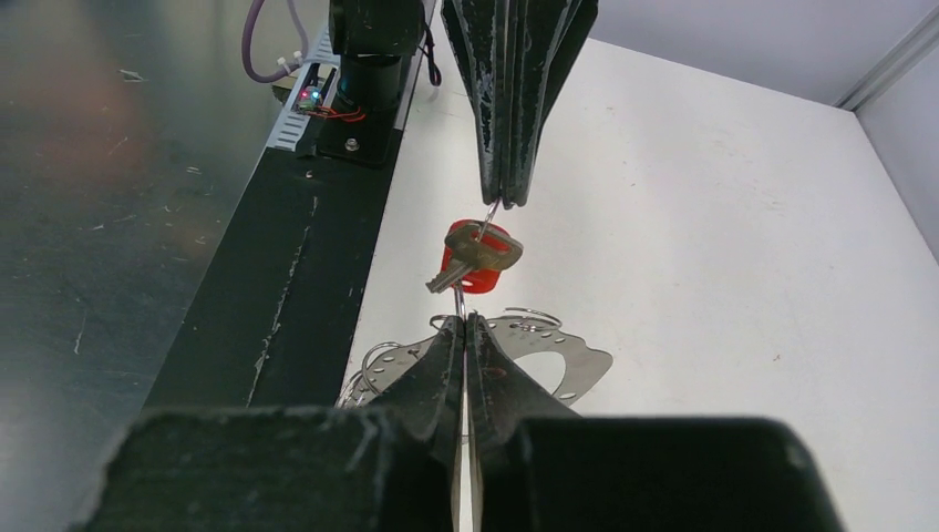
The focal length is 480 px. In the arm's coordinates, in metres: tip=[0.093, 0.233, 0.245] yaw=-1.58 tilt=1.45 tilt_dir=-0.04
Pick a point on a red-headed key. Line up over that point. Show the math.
Red-headed key: pixel (477, 259)
Going straight down, the gripper lands at: (400, 467)
Error right in the picture ≈ 0.000 m
Error up in the picture ≈ 0.014 m
Picture right, in the arm's axes = (cos(yaw), sin(yaw)) = (cos(-1.58), sin(-1.58)) = (-0.009, -1.000)
Picture up, in the arm's axes = (-sin(yaw), cos(yaw)) = (1.000, -0.009)
Move = error right × picture right + error up × picture up = 0.000 × (-0.009, -1.000) + 0.014 × (1.000, -0.009) = (0.014, 0.000) m
Target = tip + move = (0.093, 0.233) + (0.014, 0.000) = (0.107, 0.233) m
Length of the move = √(0.014² + 0.000²) = 0.014 m
Lined up to begin with (within 0.02 m)? 0.014 < 0.02, so yes
